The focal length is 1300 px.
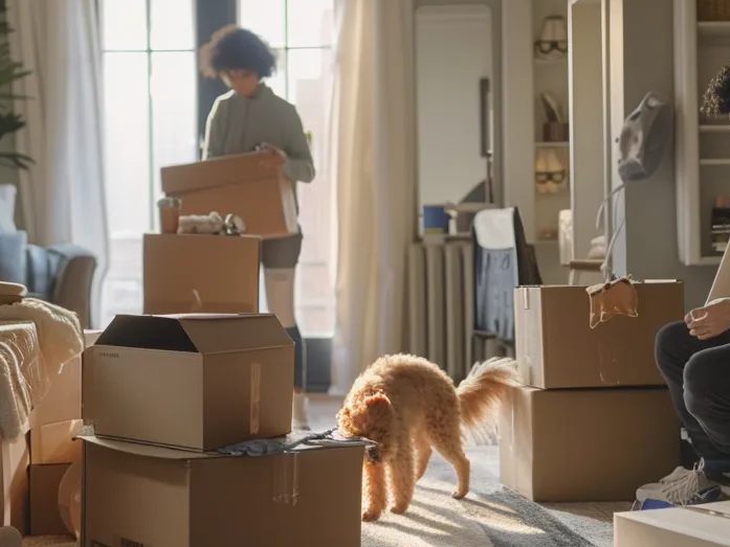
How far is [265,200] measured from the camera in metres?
4.34

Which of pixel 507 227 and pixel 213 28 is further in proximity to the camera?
pixel 213 28

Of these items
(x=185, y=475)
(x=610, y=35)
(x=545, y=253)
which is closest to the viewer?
(x=185, y=475)

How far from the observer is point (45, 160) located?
19.4 feet

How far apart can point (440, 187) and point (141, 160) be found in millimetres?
1428

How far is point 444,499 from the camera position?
341cm

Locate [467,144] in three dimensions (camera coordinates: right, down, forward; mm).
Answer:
(481, -605, 6100)

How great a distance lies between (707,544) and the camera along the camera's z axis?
2065 millimetres

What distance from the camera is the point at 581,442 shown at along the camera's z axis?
332cm

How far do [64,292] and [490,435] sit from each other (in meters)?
1.79

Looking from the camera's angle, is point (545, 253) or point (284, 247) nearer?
point (284, 247)

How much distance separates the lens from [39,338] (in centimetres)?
307

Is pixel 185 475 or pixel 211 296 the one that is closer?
pixel 185 475

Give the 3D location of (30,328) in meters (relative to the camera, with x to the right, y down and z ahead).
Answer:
(-0.78, 0.13, 2.99)

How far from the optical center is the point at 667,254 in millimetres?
4507

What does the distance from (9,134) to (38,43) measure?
1.43 ft

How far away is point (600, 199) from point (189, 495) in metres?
3.42

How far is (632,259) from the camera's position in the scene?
449cm

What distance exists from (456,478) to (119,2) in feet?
11.1

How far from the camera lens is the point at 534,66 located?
19.5 ft

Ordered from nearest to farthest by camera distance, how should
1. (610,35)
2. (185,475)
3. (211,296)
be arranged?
(185,475) < (211,296) < (610,35)

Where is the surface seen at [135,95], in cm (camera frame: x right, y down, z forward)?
(-110, -85, 618)

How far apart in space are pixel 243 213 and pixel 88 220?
1.83m
